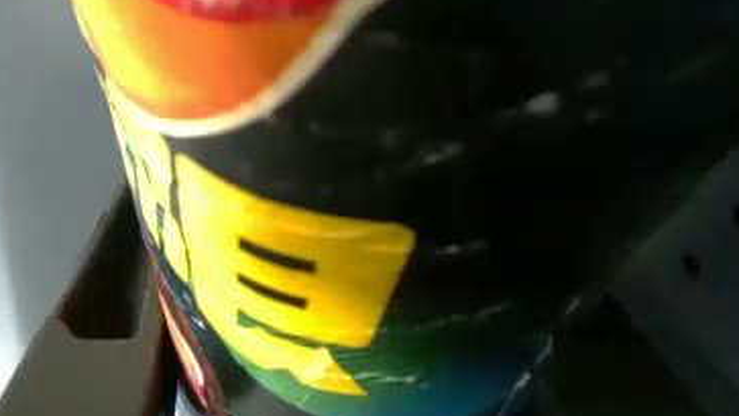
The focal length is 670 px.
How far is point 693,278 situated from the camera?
0.192 meters

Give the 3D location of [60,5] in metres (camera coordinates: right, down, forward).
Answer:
(-0.119, -0.078, 0.237)

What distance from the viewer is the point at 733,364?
188mm

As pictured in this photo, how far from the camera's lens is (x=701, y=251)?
187mm

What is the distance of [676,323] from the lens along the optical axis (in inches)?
7.78

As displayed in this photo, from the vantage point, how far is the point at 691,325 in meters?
0.195

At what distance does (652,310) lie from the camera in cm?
20.2

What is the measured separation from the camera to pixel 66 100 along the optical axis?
0.218 m

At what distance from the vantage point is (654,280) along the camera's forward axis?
0.664ft

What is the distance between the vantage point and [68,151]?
0.209m
